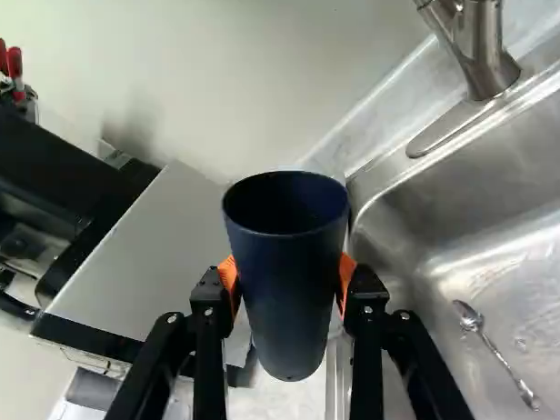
1. What is the distance between the spoon at x=492, y=347 and the spot at x=209, y=112, measured point to point? A rough figure will do.
roughly 26 inches
2. Checking: how far is the spoon at x=492, y=347 from my camera right now? A rough figure will do.
roughly 12 inches
3. Which one is closer up, the spot at x=431, y=372 or the spot at x=209, y=112?
the spot at x=431, y=372
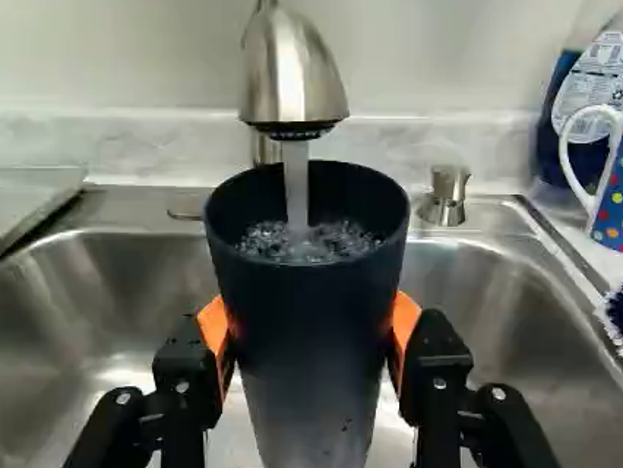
4. What is the distance between the faucet at x=290, y=73 and the soap bottle at x=609, y=51, measured point to point? A rough figure will do.
roughly 14 inches
5. Checking: how far is the soap bottle at x=609, y=51 from my camera right now? A rough figure will do.
roughly 13 inches
6. Which one is closer up, the spot at x=94, y=281 or the faucet at x=290, y=73?
the faucet at x=290, y=73
